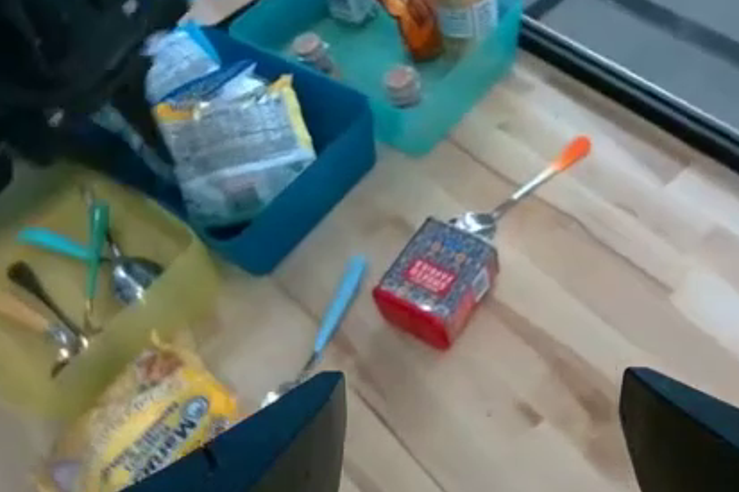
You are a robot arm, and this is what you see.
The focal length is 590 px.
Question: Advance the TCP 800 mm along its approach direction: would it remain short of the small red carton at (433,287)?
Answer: no

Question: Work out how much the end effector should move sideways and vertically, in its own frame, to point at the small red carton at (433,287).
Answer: left: 16 mm and down: 87 mm

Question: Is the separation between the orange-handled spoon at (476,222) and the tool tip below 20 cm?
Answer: no

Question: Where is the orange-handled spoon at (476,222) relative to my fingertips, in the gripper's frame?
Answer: right: 19 mm, down: 56 mm and forward: 392 mm

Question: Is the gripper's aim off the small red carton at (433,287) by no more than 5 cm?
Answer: no

